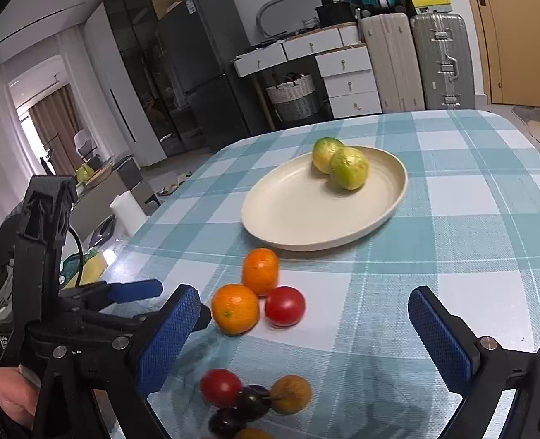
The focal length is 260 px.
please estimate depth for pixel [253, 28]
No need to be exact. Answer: 2.04 m.
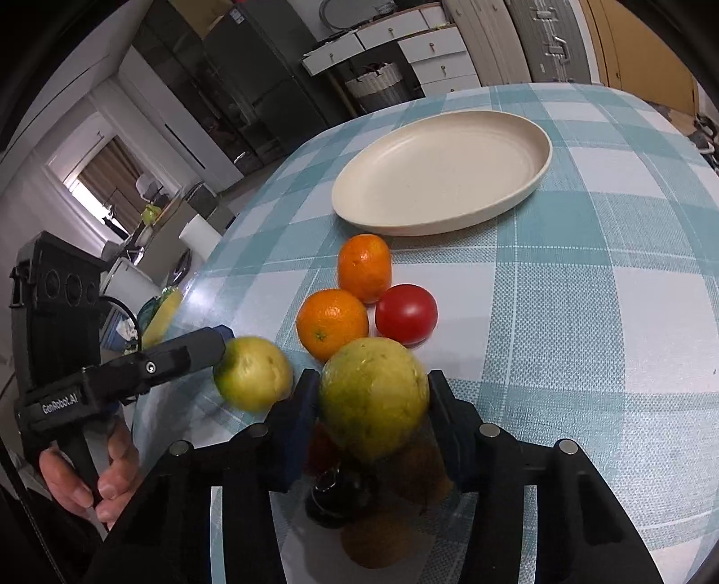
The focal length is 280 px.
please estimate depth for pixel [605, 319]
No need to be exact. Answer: 0.12 m.
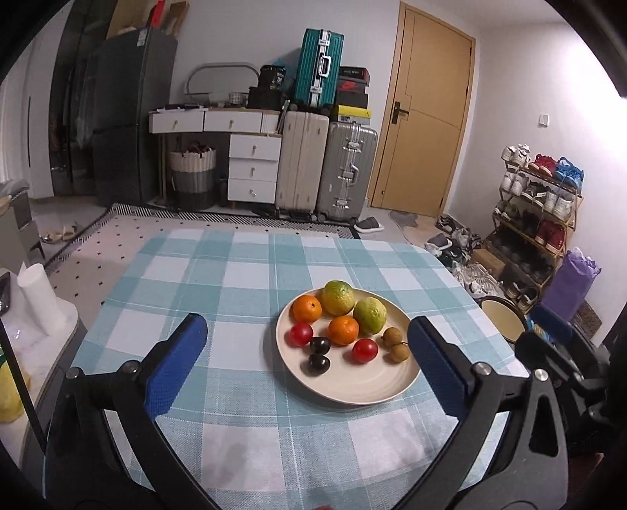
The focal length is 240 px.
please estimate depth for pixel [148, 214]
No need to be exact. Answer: 1.82 m.
